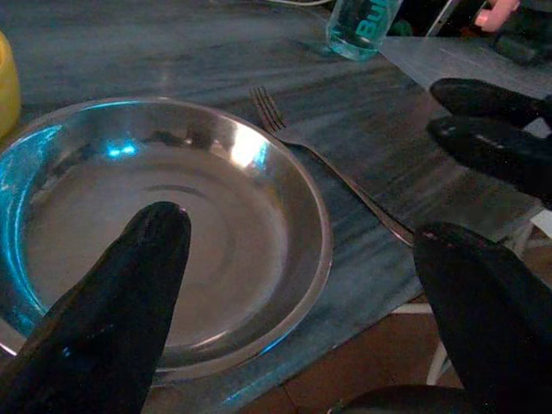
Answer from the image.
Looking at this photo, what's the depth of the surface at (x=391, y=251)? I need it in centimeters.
Approximately 22.9 cm.
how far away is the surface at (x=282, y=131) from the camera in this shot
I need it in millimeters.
I'd say 274 mm.
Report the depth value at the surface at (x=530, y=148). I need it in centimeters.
It's roughly 17.8 cm from the lens.
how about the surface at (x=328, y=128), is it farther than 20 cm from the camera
yes
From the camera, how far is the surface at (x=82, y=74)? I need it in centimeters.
25.6 cm.
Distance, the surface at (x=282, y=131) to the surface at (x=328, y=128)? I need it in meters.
About 0.048 m.
